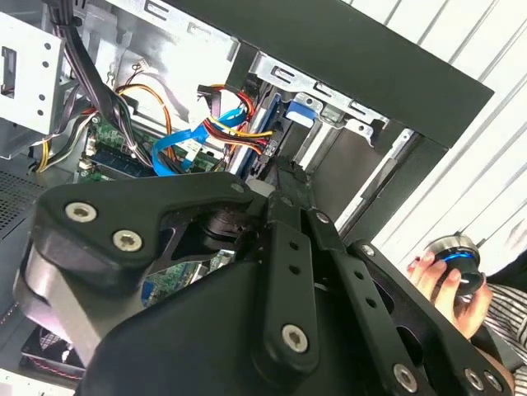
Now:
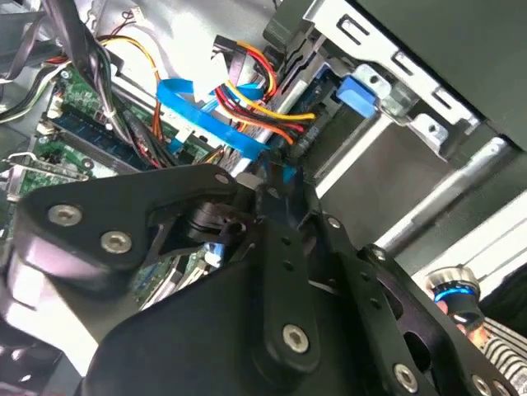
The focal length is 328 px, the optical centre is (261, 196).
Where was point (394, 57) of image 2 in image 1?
[315, 86]
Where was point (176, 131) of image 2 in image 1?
[186, 152]
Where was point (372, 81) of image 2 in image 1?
[308, 102]
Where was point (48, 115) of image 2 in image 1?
[86, 154]
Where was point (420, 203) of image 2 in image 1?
[365, 183]
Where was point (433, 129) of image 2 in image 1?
[362, 128]
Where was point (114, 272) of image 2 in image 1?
on the gripper
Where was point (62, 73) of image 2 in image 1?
[93, 119]
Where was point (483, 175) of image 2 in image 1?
[403, 156]
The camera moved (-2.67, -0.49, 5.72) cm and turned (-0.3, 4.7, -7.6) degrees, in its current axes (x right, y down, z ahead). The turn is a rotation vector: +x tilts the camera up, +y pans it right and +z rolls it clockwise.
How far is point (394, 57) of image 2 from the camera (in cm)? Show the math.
Same point in image 1: (315, 86)
Lens distortion: small
Without the rotation = (315, 86) rotated by (0.3, -4.7, 7.6) degrees = (302, 92)
Parallax in x = 302 - 394 = -92 px
Pixels from centre = 302 - 261 = 41 px
Depth = (focal length * move right - pixels from centre * move ahead) / parallax = (328 * (-2.67) - 41 * 5.72) / (-92) = (-875.76 - 234.52) / (-92) = -1110.28 / (-92) = 12.1 cm
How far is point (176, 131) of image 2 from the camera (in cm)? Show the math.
Same point in image 1: (186, 152)
Lens distortion: small
Without the rotation = (186, 152) rotated by (0.3, -4.7, 7.6) degrees = (164, 138)
Parallax in x = 164 - 176 = -12 px
Pixels from centre = 164 - 261 = -97 px
Depth = (focal length * move right - pixels from centre * move ahead) / parallax = (328 * (-2.67) - (-97) * 5.72) / (-12) = (-875.76 - (-554.84)) / (-12) = -320.92 / (-12) = 26.7 cm
